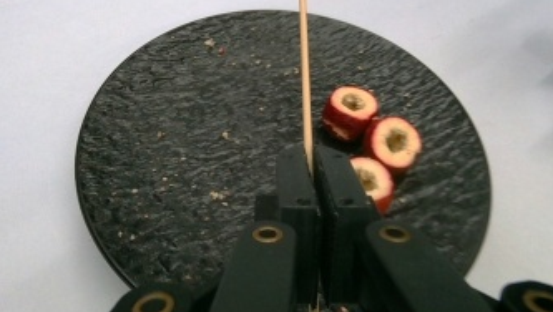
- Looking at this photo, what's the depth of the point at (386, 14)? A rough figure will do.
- About 30 cm
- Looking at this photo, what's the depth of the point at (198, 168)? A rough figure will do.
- About 18 cm
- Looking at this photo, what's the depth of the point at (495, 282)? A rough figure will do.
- About 18 cm
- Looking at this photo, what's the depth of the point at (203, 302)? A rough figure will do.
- About 6 cm
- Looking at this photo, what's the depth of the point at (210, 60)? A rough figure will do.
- About 22 cm
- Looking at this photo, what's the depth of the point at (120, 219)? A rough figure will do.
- About 15 cm
